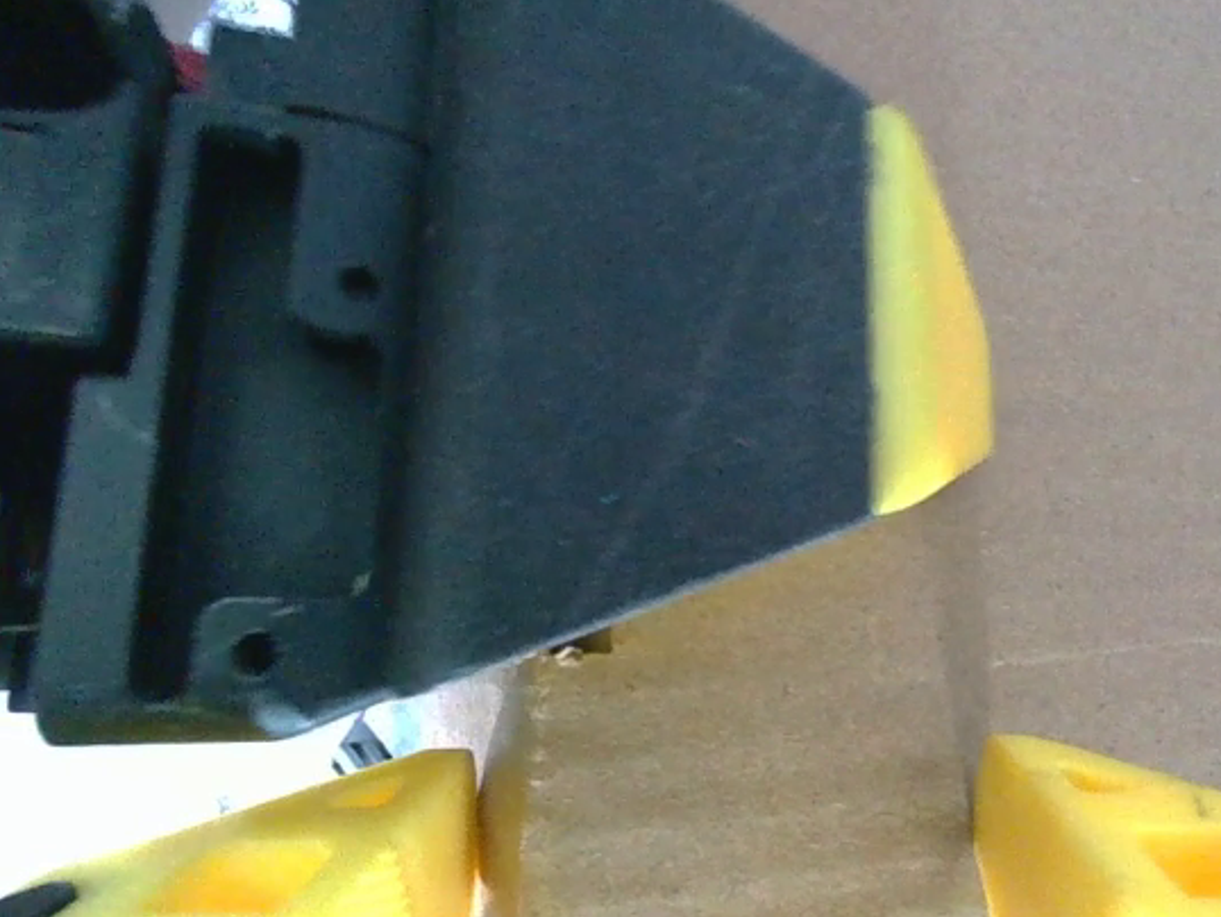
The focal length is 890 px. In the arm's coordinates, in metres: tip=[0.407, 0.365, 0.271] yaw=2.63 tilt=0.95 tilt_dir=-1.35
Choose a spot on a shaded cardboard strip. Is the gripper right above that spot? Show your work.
Shaded cardboard strip: pixel (745, 815)
Spot straight below the gripper: (732, 786)
Offset right in the picture ≈ 0.004 m
Offset up in the picture ≈ -0.003 m
Picture right, in the arm's axes = (cos(yaw), sin(yaw)) = (cos(2.63), sin(2.63)) = (-0.872, 0.490)
Picture up, in the arm's axes = (-sin(yaw), cos(yaw)) = (-0.490, -0.872)
Move = offset right × picture right + offset up × picture up = 0.004 × (-0.872, 0.490) + (-0.003) × (-0.490, -0.872) = (-0.002, 0.005) m
Target = tip + move = (0.407, 0.365) + (-0.002, 0.005) = (0.405, 0.370) m
Length of the move = √((-0.002)² + 0.005²) = 0.005 m
Lined up (within 0.02 m)? 0.005 < 0.02, so yes
